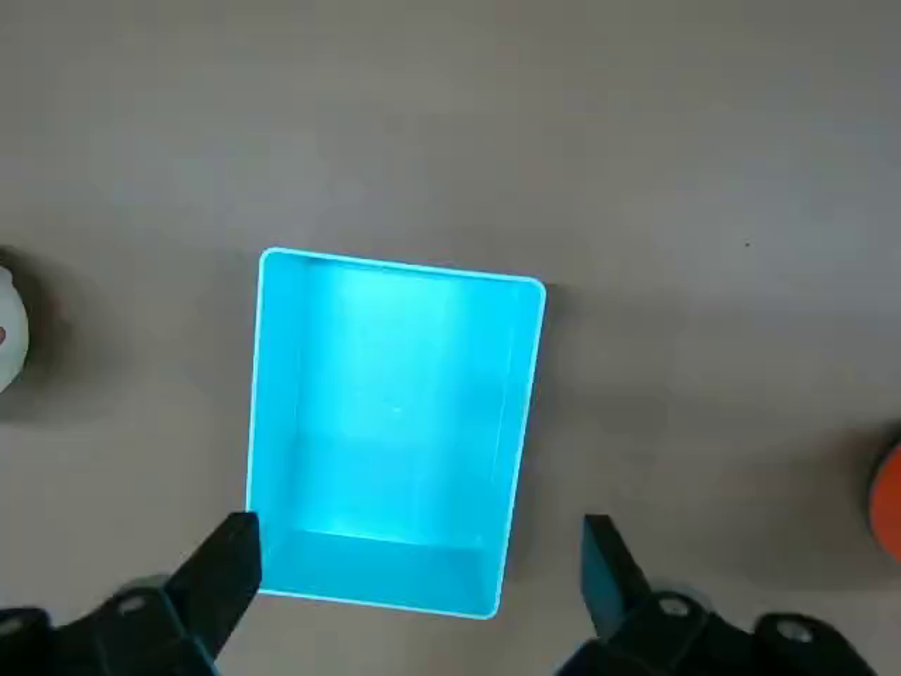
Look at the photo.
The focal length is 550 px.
The left/right displacement of the blue tray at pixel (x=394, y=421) relative to the tool tip is 6.0 centimeters to the left.
Along where the gripper points, the separation between its tips and the blue tray is 41.5 centimeters.
